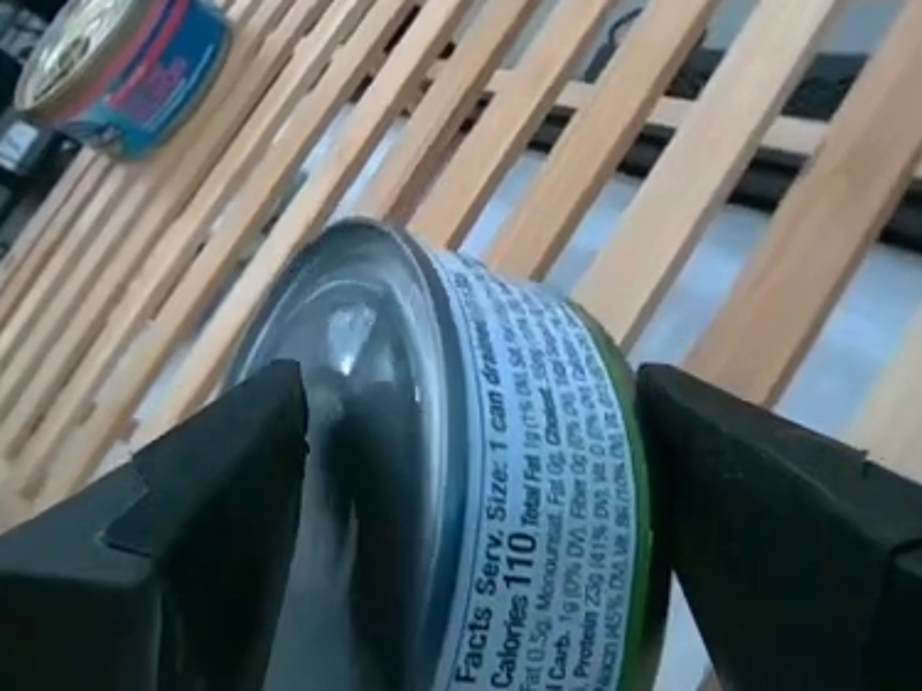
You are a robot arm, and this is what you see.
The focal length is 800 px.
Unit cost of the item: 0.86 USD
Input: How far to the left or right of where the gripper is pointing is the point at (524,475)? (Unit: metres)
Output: right by 0.003 metres
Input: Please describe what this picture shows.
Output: A dark gripper is positioned around a metal can with a printed nutrition label on a surface of wooden slats, with another can visible in the upper left corner.
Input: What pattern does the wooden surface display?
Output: It displays a pattern of parallel slats separated by gaps.
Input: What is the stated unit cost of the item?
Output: 0.86 USD
